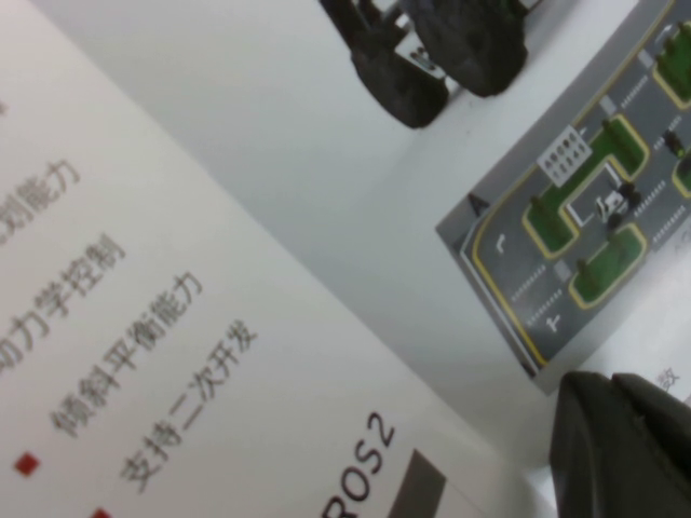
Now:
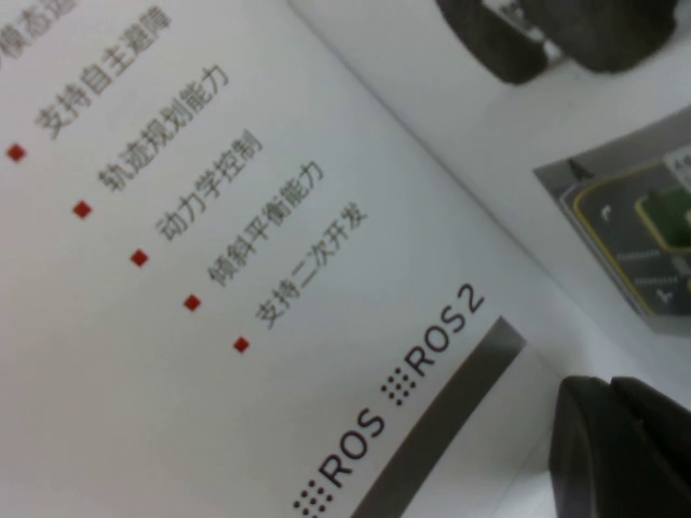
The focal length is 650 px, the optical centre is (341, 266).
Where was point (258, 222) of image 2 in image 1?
[122, 347]
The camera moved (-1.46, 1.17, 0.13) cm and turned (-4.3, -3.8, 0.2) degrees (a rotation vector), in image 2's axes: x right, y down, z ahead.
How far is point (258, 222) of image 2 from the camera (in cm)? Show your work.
Same point in image 1: (122, 347)
Lens distortion: small
Corrected for the turn = (122, 347) rotated by (4.3, 3.8, -0.2) degrees = (170, 297)
Parallax in x = 170 - 258 = -88 px
Pixels from centre = 170 - 341 = -171 px
Depth = (focal length · move right - pixels from centre · move ahead) / parallax = (650 · (-1.46) - (-171) · 0.13) / (-88) = (-949 - (-22.23)) / (-88) = -926.77 / (-88) = 10.5 cm
